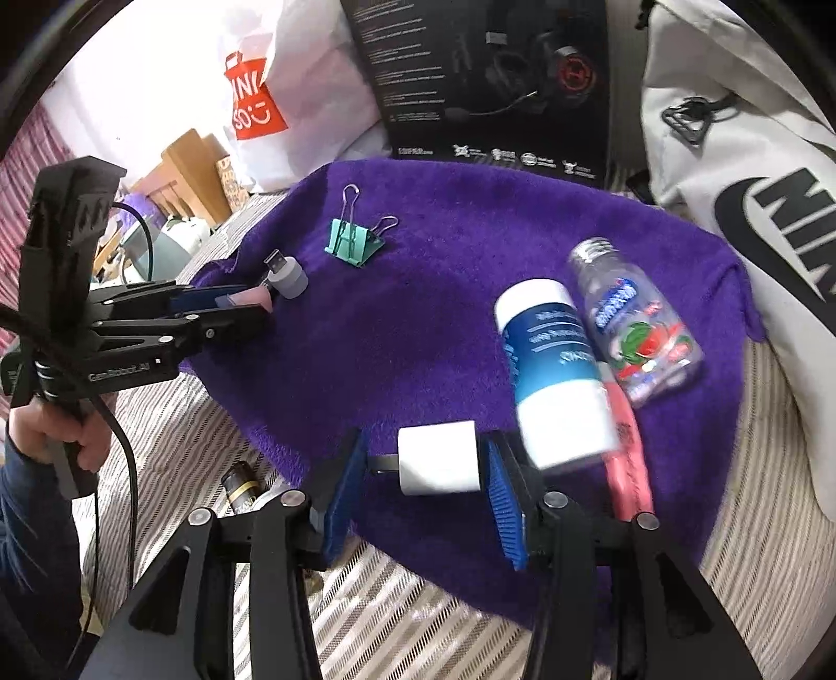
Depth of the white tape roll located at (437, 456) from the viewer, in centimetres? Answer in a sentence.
The distance from the camera to the white tape roll located at (437, 456) is 10.7 centimetres.
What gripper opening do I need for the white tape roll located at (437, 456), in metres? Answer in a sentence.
The span of the white tape roll located at (437, 456) from edge to edge is 0.028 metres.
